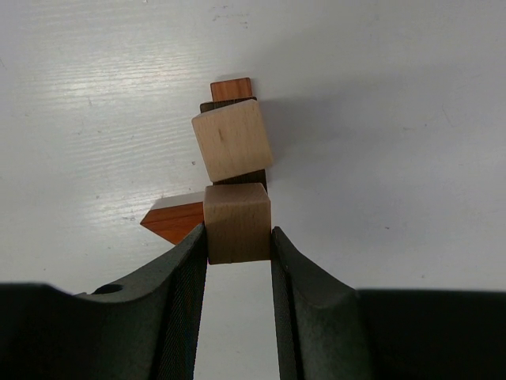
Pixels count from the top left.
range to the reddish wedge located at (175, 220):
242 mm
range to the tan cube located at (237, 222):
137 mm
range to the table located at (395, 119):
252 mm
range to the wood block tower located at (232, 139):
134 mm
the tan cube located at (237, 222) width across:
29 mm
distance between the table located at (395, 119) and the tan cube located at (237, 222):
184 mm
